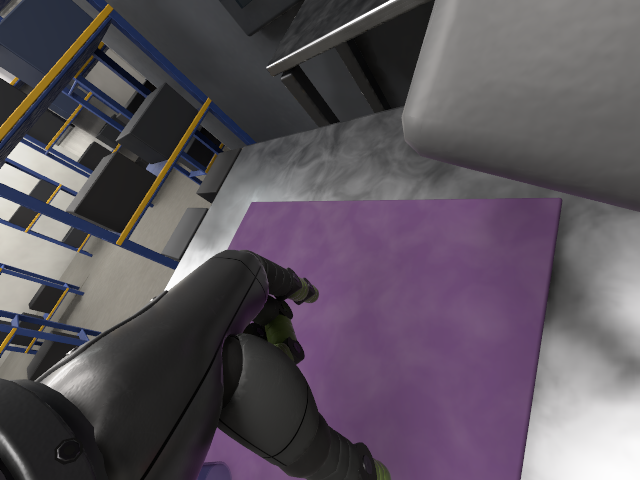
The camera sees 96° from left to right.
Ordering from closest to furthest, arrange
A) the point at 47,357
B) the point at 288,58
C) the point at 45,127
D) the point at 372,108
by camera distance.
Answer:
the point at 288,58
the point at 372,108
the point at 47,357
the point at 45,127

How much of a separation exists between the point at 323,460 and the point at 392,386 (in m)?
0.20

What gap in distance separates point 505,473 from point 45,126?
4485mm

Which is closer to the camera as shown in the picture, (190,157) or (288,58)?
(288,58)

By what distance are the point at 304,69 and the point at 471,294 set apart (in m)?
1.44

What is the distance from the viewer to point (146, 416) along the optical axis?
6.2 cm

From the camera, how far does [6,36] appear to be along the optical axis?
116.4 cm

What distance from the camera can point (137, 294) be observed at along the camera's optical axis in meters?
2.85

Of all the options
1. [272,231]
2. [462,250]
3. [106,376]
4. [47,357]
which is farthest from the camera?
[47,357]

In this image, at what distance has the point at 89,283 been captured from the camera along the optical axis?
3.99 meters

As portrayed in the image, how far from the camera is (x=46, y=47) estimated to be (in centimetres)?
124.9

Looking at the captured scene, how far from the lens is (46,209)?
1222 mm

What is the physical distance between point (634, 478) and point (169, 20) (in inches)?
78.55

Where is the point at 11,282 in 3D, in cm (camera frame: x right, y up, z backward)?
(-510.0, -70.3, -479.9)

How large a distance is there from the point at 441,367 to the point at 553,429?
3.30 inches

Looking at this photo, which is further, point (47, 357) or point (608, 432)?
point (47, 357)

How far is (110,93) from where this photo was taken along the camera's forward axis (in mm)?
3707

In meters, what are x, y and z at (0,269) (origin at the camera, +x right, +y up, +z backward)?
(-3.665, -0.338, -3.330)

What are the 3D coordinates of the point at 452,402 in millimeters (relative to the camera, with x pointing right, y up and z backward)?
(114, -140, -251)

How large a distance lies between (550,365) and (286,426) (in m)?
0.24

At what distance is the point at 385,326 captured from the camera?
12.53 inches

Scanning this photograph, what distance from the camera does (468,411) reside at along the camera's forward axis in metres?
0.24

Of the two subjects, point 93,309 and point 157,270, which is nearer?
point 157,270
